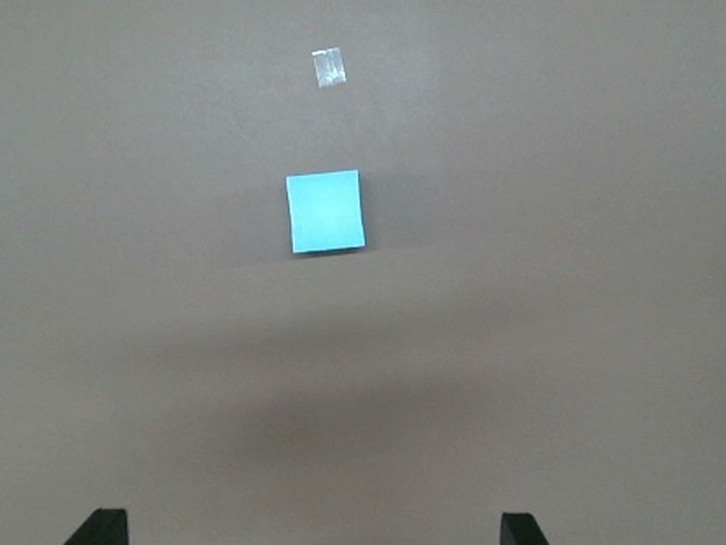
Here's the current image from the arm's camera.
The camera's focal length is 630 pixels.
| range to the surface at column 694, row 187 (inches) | 22.6 |
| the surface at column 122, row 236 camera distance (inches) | 22.0 |
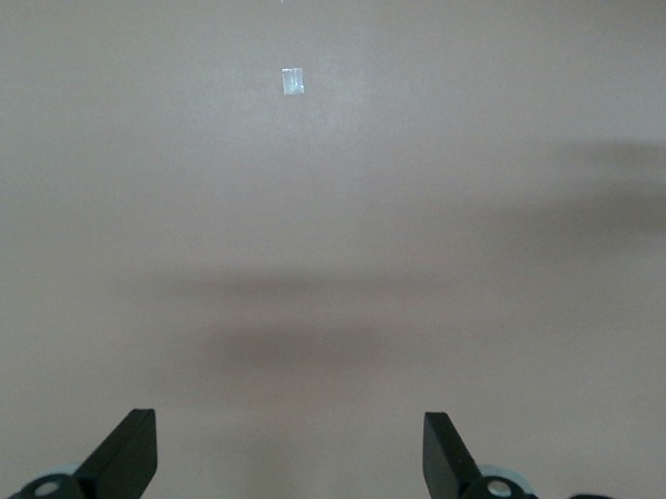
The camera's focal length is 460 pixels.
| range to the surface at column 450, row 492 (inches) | 4.7 |
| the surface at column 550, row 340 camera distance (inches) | 25.0 |
